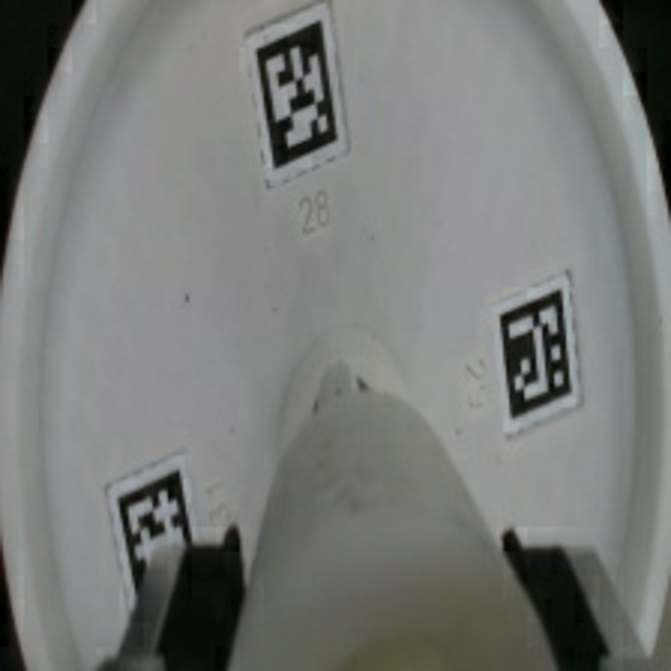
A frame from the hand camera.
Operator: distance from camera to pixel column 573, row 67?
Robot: 13.8 centimeters
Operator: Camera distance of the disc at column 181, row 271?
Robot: 14.0 centimeters
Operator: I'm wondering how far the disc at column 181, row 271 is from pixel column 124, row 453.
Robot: 3.6 centimeters
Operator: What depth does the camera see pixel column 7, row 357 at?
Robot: 13.0 centimeters
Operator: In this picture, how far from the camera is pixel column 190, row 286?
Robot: 14.1 centimeters
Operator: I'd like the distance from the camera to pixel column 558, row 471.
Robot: 15.3 centimeters
